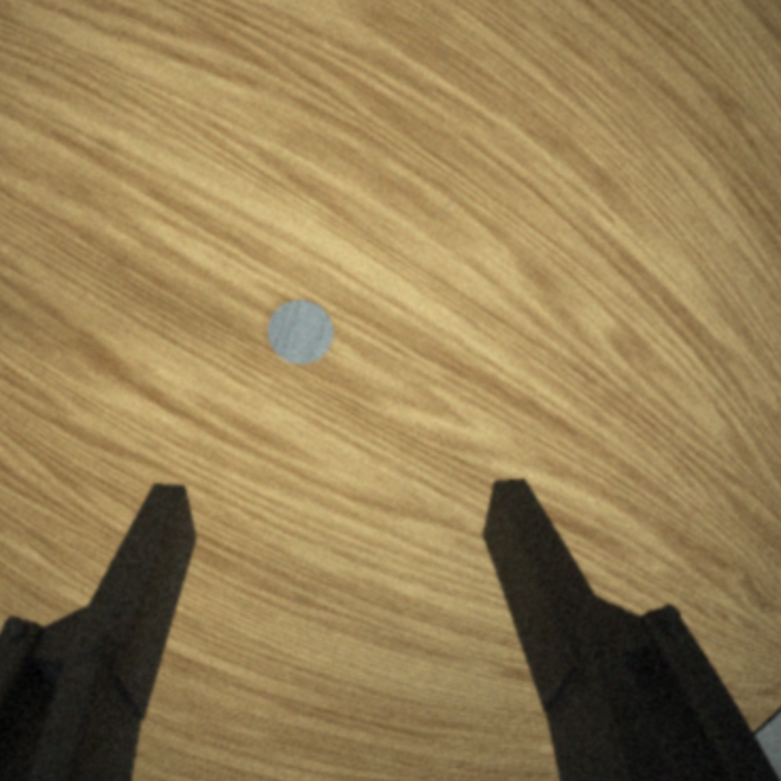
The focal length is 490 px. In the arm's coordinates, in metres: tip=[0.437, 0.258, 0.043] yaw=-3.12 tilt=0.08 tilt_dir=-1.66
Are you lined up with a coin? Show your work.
Coin: at (301, 330)
Spot straight below the gripper: (333, 388)
Error right in the image ≈ -0.012 m
Error up in the image ≈ 0.024 m
Image right, in the arm's axes = (cos(yaw), sin(yaw)) = (cos(-3.12), sin(-3.12)) = (-1.000, -0.022)
Image up, in the arm's axes = (-sin(yaw), cos(yaw)) = (0.022, -1.000)
Move = error right · image right + error up · image up = -0.012 · (-1.000, -0.022) + 0.024 · (0.022, -1.000) = (0.013, -0.024) m
Goal = tip + move = (0.437, 0.258) + (0.013, -0.024) = (0.450, 0.234) m
Distance to move = √(0.013² + (-0.024)²) = 0.027 m
Lined up (within 0.02 m)? 0.027 ≥ 0.02, so no
